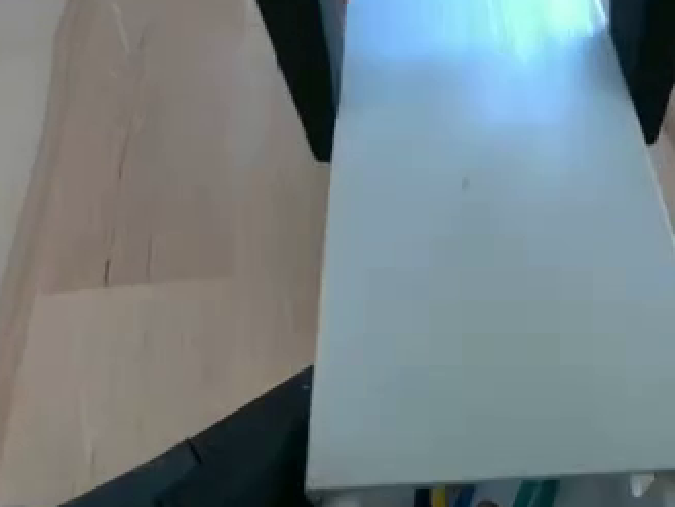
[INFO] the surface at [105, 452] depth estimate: 135 millimeters
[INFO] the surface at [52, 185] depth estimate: 171 millimeters
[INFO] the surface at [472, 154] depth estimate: 102 millimeters
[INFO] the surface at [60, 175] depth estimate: 173 millimeters
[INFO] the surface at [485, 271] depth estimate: 88 millimeters
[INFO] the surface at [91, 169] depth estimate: 173 millimeters
